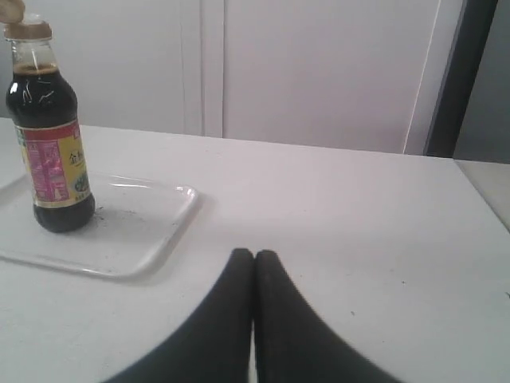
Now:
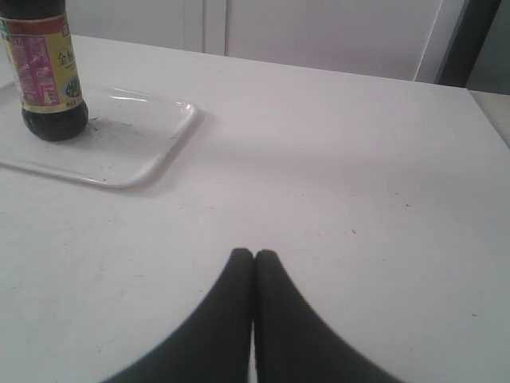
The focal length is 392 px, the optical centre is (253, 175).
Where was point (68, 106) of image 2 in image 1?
[76, 200]
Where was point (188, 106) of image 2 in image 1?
[189, 190]
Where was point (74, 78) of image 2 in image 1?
[83, 174]
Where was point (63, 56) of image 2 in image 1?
[73, 156]
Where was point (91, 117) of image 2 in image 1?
[97, 207]
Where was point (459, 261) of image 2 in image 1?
[457, 340]
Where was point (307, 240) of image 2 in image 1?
hidden
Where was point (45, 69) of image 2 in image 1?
[57, 168]
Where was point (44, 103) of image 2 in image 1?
[54, 198]
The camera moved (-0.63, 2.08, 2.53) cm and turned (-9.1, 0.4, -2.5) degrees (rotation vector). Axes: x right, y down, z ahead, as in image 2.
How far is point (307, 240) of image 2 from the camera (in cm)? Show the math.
In image 1: hidden, so can't triangulate
Estimated depth ≈ 35.0 cm
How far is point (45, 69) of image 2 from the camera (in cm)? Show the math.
In image 1: (57, 168)
Lens distortion: small
Corrected for the turn = (57, 168) rotated by (9.1, -0.4, 2.5) degrees = (52, 96)
Parallax in y = 96 - 69 = 27 px
Pixels from centre = 96 - 175 = -79 px
Depth = (focal length * move down - pixels from centre * move ahead) / parallax = (392 * 2.08 - (-79) * 2.53) / 27 = (815.36 - (-199.87)) / 27 = 1015.23 / 27 = 37.6 cm
